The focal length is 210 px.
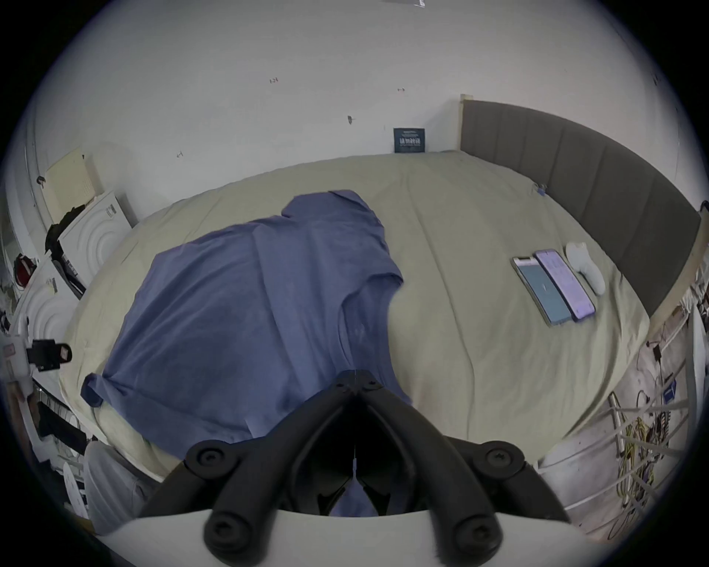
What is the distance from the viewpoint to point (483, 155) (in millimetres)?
699

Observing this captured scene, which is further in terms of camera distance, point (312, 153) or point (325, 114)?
point (312, 153)

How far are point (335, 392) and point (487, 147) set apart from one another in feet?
3.364

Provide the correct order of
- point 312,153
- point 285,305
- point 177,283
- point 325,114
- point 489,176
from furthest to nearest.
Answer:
point 312,153 > point 325,114 > point 489,176 > point 177,283 > point 285,305

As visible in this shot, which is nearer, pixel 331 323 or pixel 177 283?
pixel 331 323

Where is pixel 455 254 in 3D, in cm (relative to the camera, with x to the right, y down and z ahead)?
(17.4, -5.1, 33.3)

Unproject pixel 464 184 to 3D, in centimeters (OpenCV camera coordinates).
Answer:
(32.5, -29.5, 52.3)

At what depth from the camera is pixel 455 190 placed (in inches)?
19.41

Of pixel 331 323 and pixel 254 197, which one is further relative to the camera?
pixel 254 197

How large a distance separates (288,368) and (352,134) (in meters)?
1.089

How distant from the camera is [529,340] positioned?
215 mm

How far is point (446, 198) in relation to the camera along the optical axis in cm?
46.4

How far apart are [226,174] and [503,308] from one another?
1308mm

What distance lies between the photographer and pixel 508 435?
0.475 feet

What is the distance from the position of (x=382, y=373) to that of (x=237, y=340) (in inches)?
7.75

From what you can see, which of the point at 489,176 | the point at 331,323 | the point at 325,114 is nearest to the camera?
the point at 331,323

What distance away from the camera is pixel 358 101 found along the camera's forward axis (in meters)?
0.771

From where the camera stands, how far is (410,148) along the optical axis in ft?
3.155

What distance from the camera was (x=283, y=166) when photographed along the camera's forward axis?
95.7 cm

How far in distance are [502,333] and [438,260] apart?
0.154 meters

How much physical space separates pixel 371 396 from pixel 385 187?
21.81 inches

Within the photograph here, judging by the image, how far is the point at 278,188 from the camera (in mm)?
635

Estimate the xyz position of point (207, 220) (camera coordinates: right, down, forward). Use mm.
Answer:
(-473, -204, 545)
